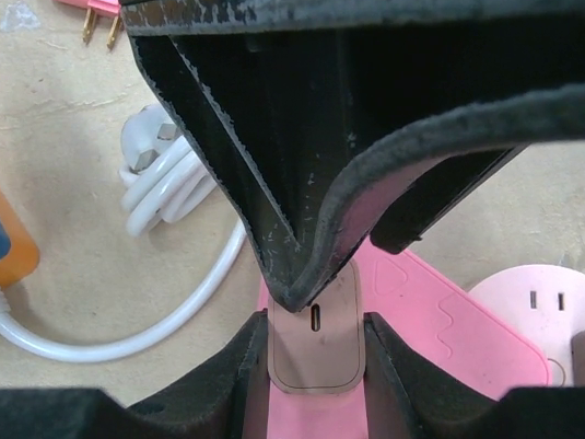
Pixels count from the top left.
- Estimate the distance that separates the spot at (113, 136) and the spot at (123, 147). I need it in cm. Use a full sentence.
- The segment joining the spot at (113, 136) and the spot at (123, 147) has a length of 3.4 centimetres.
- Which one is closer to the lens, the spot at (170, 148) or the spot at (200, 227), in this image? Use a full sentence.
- In the depth comparison of the spot at (170, 148) and the spot at (200, 227), the closer one is the spot at (170, 148).
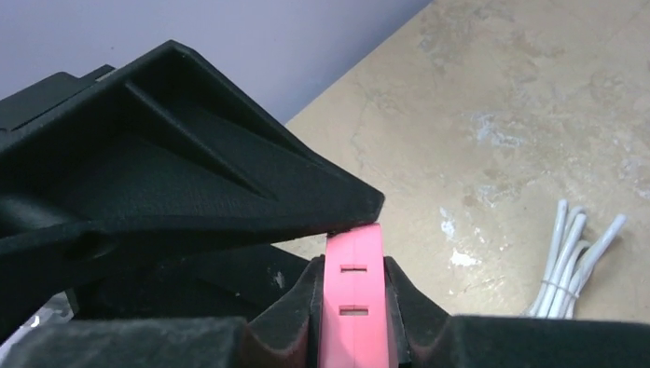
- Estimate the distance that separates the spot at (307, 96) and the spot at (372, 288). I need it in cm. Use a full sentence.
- The segment joining the spot at (307, 96) and the spot at (372, 288) has a length of 54.4 centimetres.
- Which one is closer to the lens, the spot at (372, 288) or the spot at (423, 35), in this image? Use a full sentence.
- In the depth comparison of the spot at (372, 288) and the spot at (423, 35), the closer one is the spot at (372, 288).
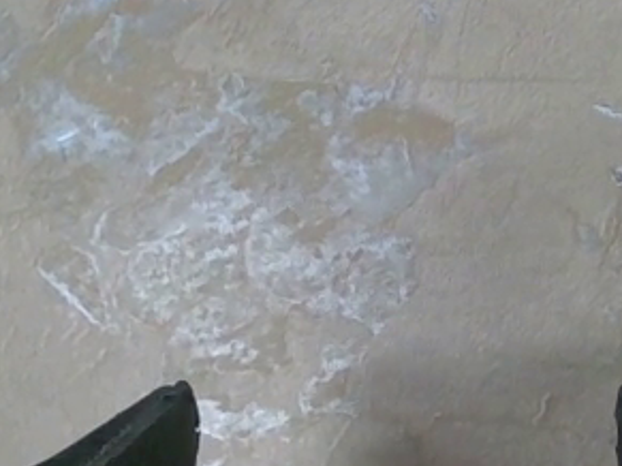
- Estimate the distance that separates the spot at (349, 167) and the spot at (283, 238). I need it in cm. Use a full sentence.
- The segment joining the spot at (349, 167) and the spot at (283, 238) has a length of 2.0 centimetres.
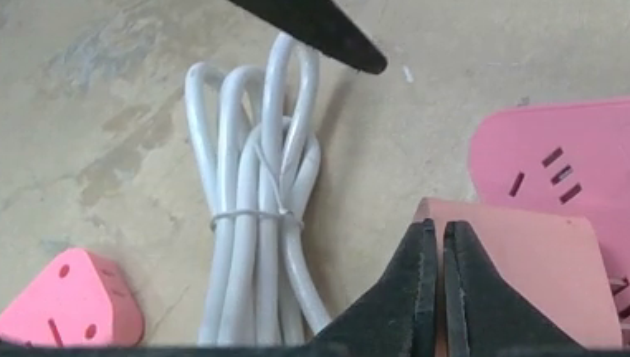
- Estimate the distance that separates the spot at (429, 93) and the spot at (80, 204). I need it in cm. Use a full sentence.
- The segment joining the spot at (429, 93) and the spot at (80, 204) has a length of 17.8 centimetres.
